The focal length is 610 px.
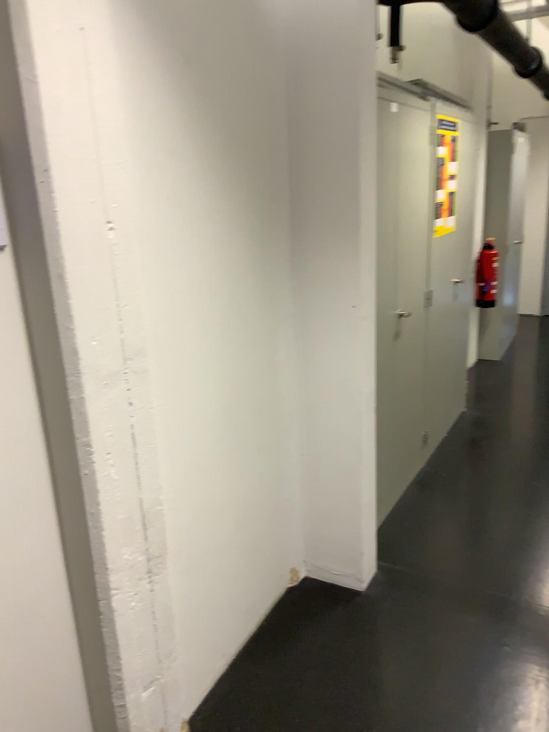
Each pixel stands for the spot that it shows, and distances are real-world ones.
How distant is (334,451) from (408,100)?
1.62 m

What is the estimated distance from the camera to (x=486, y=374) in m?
4.94

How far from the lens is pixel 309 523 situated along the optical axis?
2451mm

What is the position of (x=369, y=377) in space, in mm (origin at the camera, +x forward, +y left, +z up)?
(2229, -350, -71)

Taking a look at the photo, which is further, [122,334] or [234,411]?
[234,411]

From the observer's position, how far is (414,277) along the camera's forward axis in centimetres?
302

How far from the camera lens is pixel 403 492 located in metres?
3.11

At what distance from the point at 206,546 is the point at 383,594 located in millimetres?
843

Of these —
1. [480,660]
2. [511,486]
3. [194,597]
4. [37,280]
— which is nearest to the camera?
[37,280]

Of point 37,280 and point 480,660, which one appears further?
point 480,660

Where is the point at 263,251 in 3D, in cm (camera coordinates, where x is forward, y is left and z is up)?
(206, 3, 36)

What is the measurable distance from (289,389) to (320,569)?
771mm

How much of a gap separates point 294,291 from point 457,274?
2014 mm

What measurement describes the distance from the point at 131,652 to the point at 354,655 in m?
0.85

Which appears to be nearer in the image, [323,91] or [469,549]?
[323,91]

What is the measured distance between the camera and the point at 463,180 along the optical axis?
12.6 ft

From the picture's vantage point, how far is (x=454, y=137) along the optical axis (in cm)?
343

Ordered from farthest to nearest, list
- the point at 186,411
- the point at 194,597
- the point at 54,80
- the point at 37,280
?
the point at 194,597
the point at 186,411
the point at 37,280
the point at 54,80

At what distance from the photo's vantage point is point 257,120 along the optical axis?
6.43 ft

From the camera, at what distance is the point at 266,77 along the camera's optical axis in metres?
1.97

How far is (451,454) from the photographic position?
11.6ft

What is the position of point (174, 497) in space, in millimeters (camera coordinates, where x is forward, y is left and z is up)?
(1743, 283, -400)

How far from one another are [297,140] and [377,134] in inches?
20.6
